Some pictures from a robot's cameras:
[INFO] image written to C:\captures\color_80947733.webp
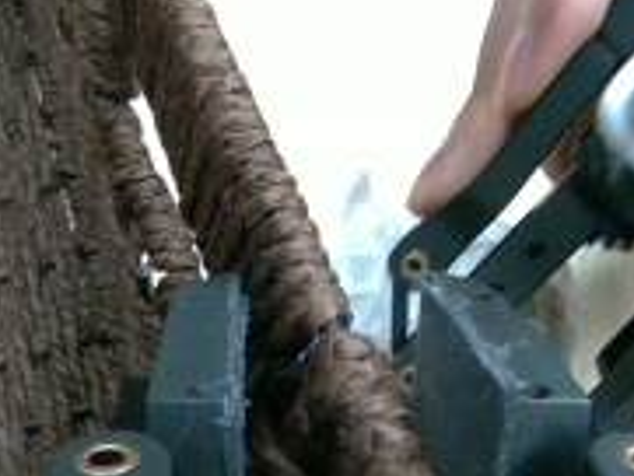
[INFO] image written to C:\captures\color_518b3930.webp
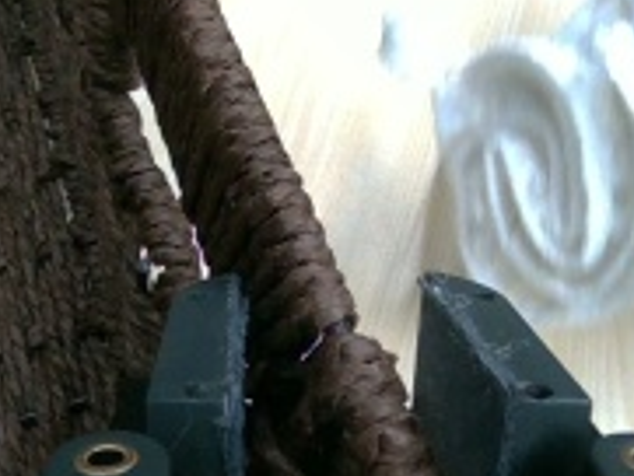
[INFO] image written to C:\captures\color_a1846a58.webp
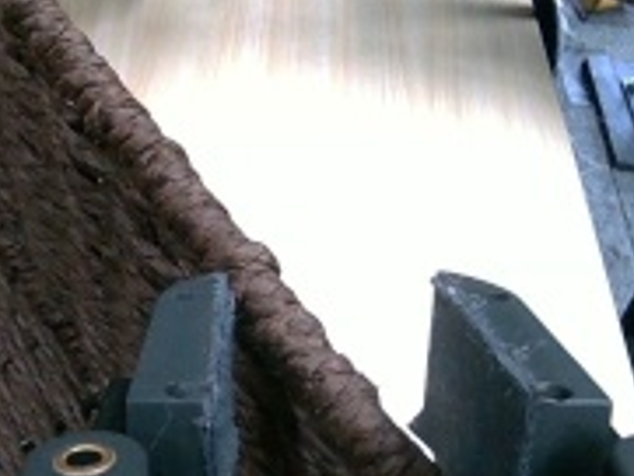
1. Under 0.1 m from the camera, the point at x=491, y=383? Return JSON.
{"answer": true}
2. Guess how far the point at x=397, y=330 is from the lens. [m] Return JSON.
{"answer_m": 0.255}
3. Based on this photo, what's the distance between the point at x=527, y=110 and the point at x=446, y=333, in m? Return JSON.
{"answer_m": 0.272}
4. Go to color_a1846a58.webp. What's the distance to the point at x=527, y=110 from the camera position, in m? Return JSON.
{"answer_m": 0.349}
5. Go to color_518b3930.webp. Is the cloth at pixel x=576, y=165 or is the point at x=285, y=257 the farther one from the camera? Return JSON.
{"answer": "cloth at pixel x=576, y=165"}
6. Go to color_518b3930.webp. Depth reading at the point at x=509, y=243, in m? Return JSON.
{"answer_m": 0.186}
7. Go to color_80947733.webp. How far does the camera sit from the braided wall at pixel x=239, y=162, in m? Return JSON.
{"answer_m": 0.106}
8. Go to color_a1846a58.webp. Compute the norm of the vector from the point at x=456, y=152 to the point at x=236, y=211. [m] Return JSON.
{"answer_m": 0.102}
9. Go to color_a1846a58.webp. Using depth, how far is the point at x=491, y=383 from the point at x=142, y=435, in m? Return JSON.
{"answer_m": 0.038}
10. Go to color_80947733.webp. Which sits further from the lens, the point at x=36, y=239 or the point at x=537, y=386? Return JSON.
{"answer": "point at x=36, y=239"}
